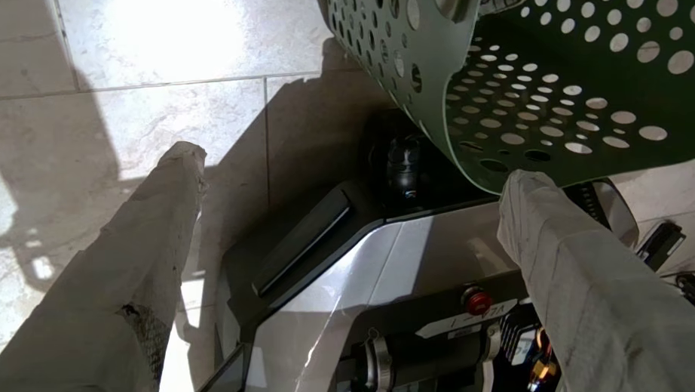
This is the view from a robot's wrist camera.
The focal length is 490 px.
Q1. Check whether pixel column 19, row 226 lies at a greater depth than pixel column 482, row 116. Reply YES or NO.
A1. YES

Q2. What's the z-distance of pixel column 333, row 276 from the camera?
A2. about 42.3 centimeters

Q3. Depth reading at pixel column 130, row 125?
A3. about 54.8 centimeters

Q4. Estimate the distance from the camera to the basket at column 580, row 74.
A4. about 50.1 centimeters

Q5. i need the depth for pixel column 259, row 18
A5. about 54.2 centimeters

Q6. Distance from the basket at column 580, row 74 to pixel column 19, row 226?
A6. about 64.6 centimeters

